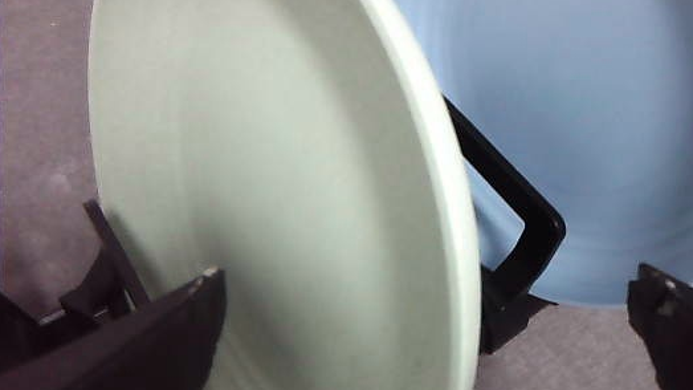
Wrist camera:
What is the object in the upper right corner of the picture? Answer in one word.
Plate
Estimate the left/right move needed to align the gripper with the green plate at column 264, row 191. Report lengths in millimeters.
Looks like 56mm left.
Please say distance from gripper finger tip until the blue plate at column 620, row 45. Report lengths in millimeters.
161mm from the fingertips.
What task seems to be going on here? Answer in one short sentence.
A robot gripper seems to be handling plates at a black rack.
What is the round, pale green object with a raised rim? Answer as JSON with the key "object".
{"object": "plate"}
